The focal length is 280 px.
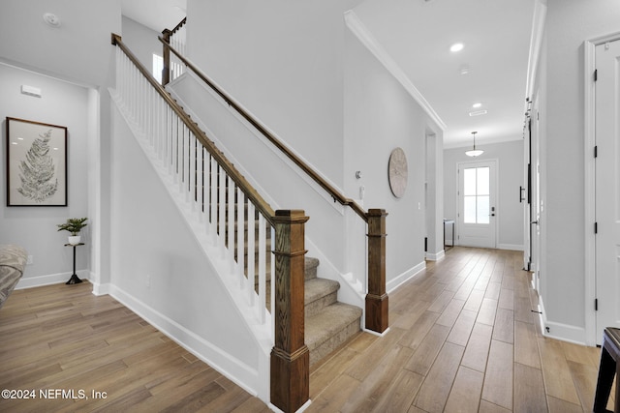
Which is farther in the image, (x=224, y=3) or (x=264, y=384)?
(x=224, y=3)

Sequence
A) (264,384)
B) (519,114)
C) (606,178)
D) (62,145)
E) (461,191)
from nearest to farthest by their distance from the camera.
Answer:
(264,384) → (606,178) → (62,145) → (519,114) → (461,191)

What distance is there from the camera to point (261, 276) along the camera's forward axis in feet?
5.21

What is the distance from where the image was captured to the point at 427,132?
5.61m

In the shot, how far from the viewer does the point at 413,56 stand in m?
3.47

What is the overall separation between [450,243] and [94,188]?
8.12 meters

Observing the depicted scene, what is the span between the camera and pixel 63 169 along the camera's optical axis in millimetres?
3980

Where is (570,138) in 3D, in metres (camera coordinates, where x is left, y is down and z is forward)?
(-2.07, -0.54, 2.22)

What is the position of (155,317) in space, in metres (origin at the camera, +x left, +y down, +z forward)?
(1.40, 1.01, 2.54)

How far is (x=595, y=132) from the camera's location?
2.12m

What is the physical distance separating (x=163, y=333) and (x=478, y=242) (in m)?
7.79

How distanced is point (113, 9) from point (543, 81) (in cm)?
484

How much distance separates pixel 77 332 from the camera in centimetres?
241

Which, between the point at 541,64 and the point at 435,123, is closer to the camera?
the point at 541,64

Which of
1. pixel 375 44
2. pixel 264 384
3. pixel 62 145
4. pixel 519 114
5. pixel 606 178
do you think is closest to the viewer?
pixel 264 384

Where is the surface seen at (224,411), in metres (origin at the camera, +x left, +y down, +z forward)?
(0.46, 1.10, 1.49)

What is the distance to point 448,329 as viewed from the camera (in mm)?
2457

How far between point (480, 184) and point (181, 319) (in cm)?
802

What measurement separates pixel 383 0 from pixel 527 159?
3.51 m

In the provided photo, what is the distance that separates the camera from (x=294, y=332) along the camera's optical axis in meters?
1.49

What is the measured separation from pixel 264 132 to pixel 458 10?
219 cm

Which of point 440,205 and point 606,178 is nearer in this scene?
point 606,178

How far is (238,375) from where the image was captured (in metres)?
1.74
